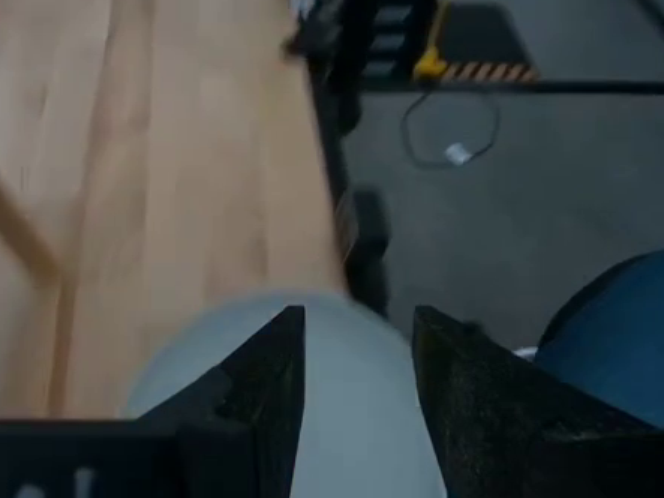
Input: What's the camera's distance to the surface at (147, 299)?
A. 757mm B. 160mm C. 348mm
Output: C. 348mm
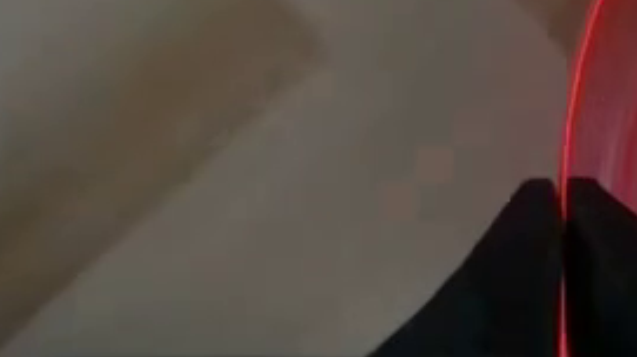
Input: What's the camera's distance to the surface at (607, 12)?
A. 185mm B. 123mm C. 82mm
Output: B. 123mm
